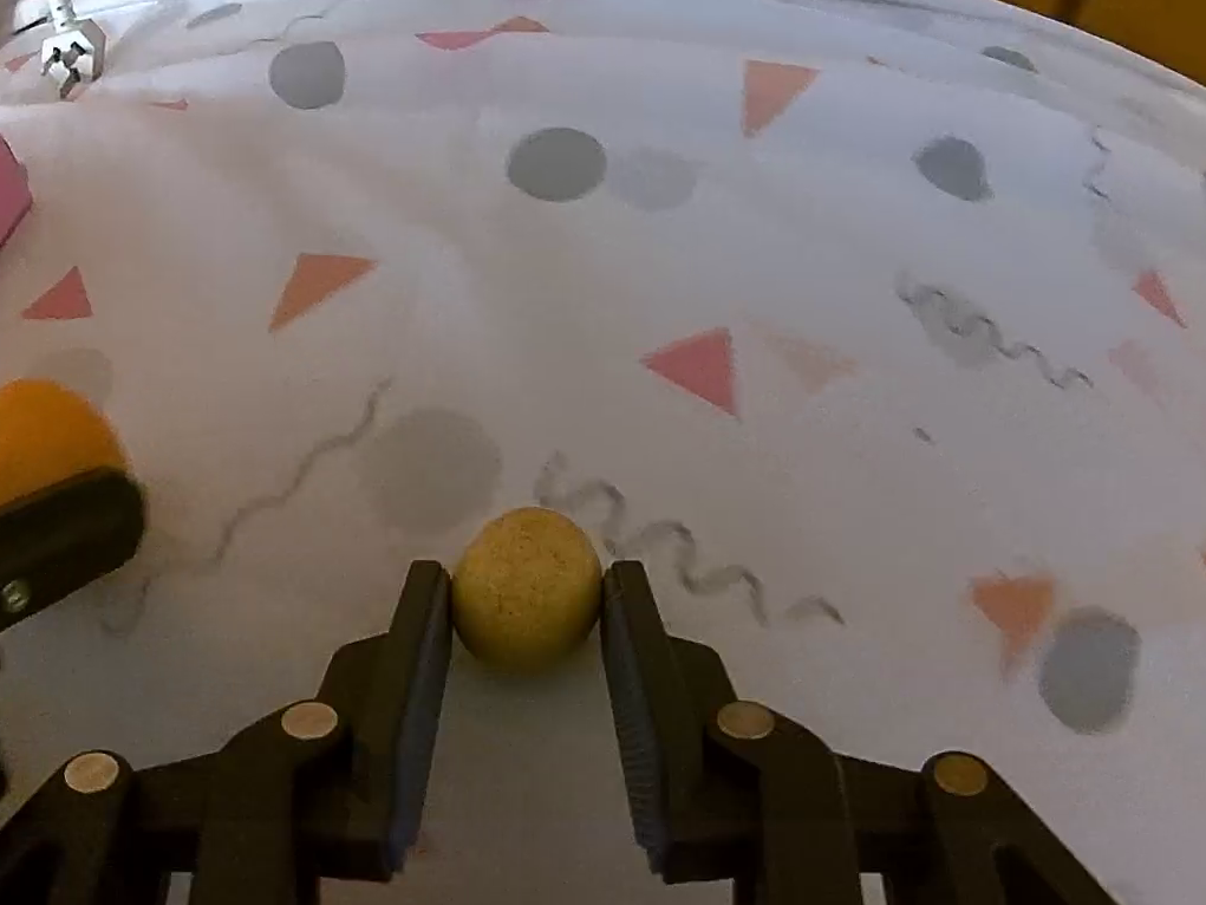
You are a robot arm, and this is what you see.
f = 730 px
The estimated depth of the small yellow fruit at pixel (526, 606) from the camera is 11 cm.
